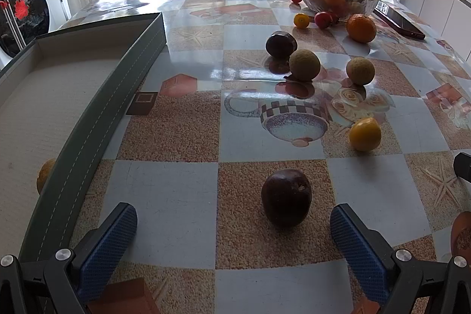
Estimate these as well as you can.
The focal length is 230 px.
[request] After turning this image a quarter turn clockwise, is the yellow fruit seen at column 365, row 133 above or below the dark purple fruit seen at column 286, row 197?
[reply] below
[request] After turning the picture upside down, would the dark purple fruit seen at column 286, row 197 end up nearer the top edge than the yellow fruit seen at column 365, row 133?
[reply] yes
[request] Would taping a card over the left half of the image leave the yellow fruit seen at column 365, row 133 mostly uncovered?
[reply] yes
[request] A card covers exactly one half of the image, right or left. Which half must it be if the part of the grey tray seen at column 110, row 107 is hidden?
[reply] left
[request] Which side of the orange seen at column 361, row 28 would you tap to send it away from the middle of the picture, right or left?
[reply] left
